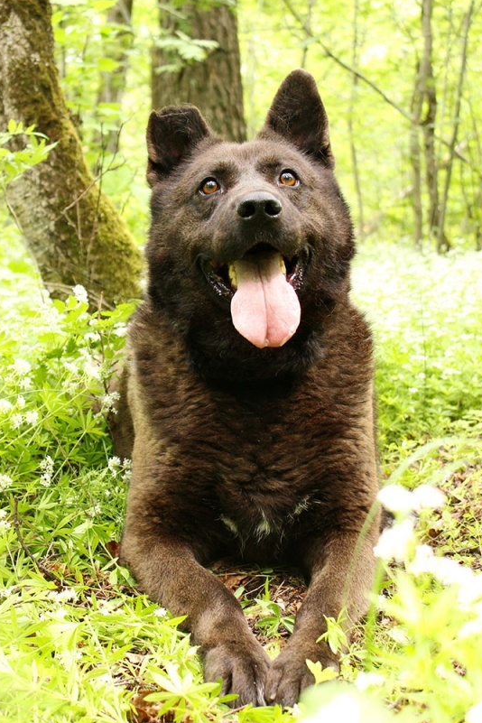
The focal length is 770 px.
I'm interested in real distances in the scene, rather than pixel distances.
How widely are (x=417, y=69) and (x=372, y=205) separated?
9889mm

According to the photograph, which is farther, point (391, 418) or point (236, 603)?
point (391, 418)

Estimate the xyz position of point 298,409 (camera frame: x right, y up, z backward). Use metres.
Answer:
(0.23, -0.20, -3.16)

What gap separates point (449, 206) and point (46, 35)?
14.3 metres

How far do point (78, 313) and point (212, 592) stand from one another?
62.4 inches

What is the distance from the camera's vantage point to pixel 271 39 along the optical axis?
664 inches

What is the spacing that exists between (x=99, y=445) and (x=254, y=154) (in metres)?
1.66

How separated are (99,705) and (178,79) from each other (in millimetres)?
6662

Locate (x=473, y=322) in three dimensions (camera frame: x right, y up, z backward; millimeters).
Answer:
(1636, 274, -5428)

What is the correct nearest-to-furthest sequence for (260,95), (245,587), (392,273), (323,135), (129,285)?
(245,587), (323,135), (129,285), (392,273), (260,95)

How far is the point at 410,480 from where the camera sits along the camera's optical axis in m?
3.60

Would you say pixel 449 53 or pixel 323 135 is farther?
pixel 449 53

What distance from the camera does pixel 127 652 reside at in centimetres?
245

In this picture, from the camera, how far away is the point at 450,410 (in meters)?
4.39

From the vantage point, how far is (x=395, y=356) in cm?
462

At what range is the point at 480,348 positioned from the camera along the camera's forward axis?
15.7 ft

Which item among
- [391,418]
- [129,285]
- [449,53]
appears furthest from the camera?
[449,53]

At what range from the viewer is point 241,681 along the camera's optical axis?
2.24 meters

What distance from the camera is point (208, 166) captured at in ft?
11.1

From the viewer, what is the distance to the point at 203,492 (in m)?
3.06

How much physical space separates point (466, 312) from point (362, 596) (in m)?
3.22

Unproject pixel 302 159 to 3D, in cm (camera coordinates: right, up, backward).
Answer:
(28, 93, -354)
